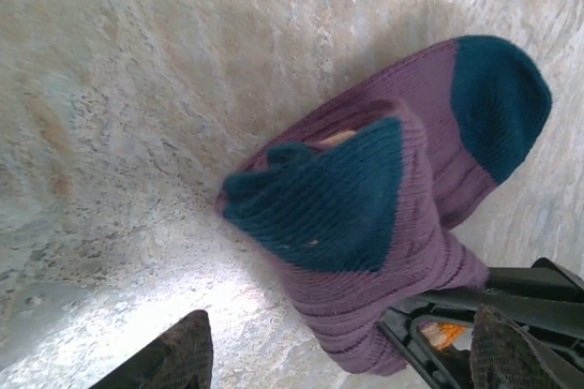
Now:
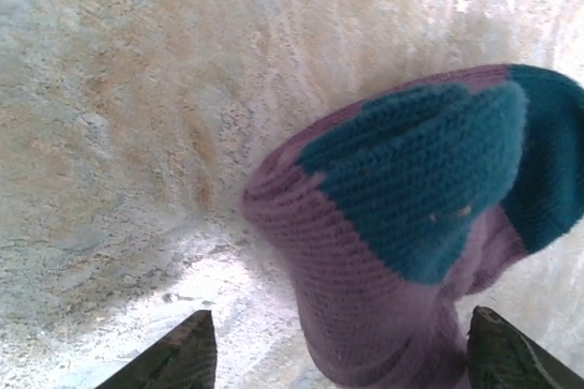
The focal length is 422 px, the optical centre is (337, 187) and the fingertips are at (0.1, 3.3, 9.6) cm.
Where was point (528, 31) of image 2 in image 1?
[398, 15]
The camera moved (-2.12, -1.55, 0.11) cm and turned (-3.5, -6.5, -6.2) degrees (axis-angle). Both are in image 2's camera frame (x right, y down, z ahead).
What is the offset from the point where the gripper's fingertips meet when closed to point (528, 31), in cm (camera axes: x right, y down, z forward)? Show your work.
Match in image 1: (398, 15)
Lens distortion: small
Corrected for the turn = (398, 15) rotated by (3.5, 6.5, 6.2) degrees = (471, -10)
Shift in x = 471 − 528 = -57 px
Pixels from centre = 471 − 337 = 134 px
Depth = (focal length × move right − pixels from centre × move ahead) ÷ shift = (422 × (-2.12) − 134 × 0.11) ÷ (-57) = (-894.64 − 14.74) ÷ (-57) = -909.38 ÷ (-57) = 16.0 cm
Right of the camera = (x − centre x) × depth ÷ focal length = (528 − 337) × 16.0 ÷ 422 = 7.2 cm
Down from the camera = (y − centre y) × depth ÷ focal length = (31 − 187) × 16.0 ÷ 422 = -5.9 cm
Offset = (right, down, depth) − fingertips = (7.2, -5.9, 16.0) − (0.1, 3.3, 9.6) = (7.1, -9.2, 6.4) cm
Would closing now pinch that exact spot? no
